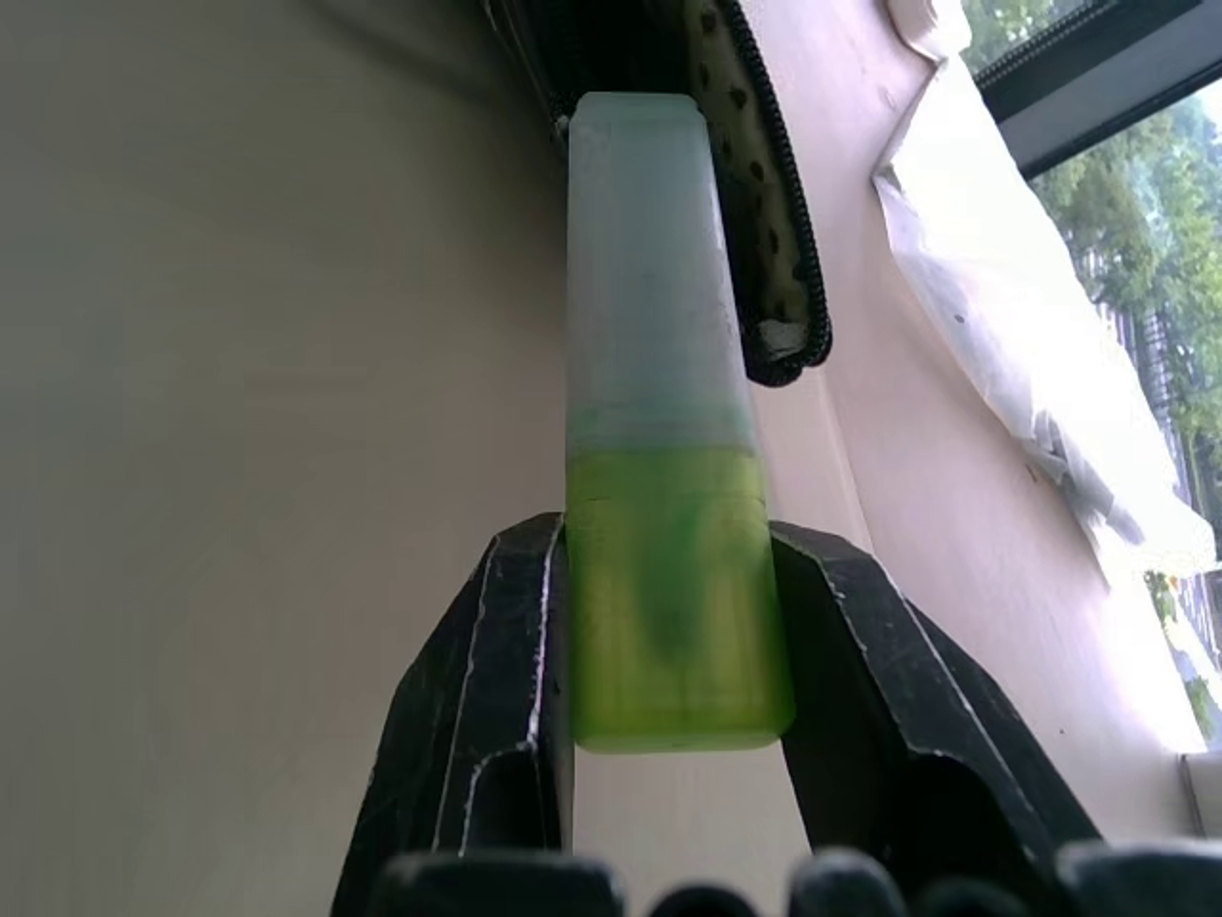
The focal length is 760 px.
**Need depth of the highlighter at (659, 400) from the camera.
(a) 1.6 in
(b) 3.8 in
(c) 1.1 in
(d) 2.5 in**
b

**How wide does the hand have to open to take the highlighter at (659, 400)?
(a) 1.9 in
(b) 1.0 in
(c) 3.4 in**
b

